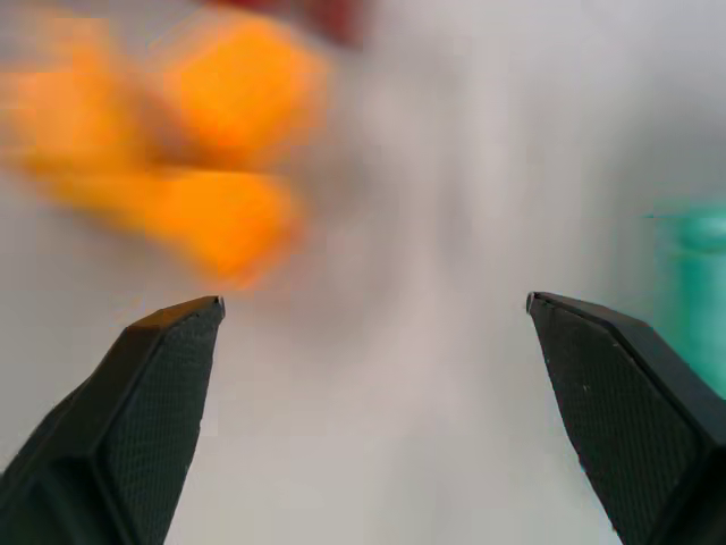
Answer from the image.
Quick one: depth of the spot at pixel 653,426?
(1) 4.1 centimeters
(2) 6.3 centimeters

(2)

Give the depth of the spot at pixel 184,374 relative to the camera.
(1) 7.9 centimeters
(2) 34.0 centimeters
(3) 70.4 centimeters
(4) 16.4 centimeters

(1)

Okay, the spot at pixel 411,258 versus the spot at pixel 659,499: which one's closer to the camera?
(1) the spot at pixel 659,499
(2) the spot at pixel 411,258

(1)

Find the distance between the spot at pixel 144,336 and the camera.
(1) 14.4 centimeters
(2) 1.9 centimeters
(3) 3.7 centimeters
(4) 7.3 centimeters

(4)

Estimate the distance from the camera to the spot at pixel 108,386.
(1) 6.3 centimeters
(2) 3.8 centimeters
(3) 17.4 centimeters
(4) 10.5 centimeters

(1)

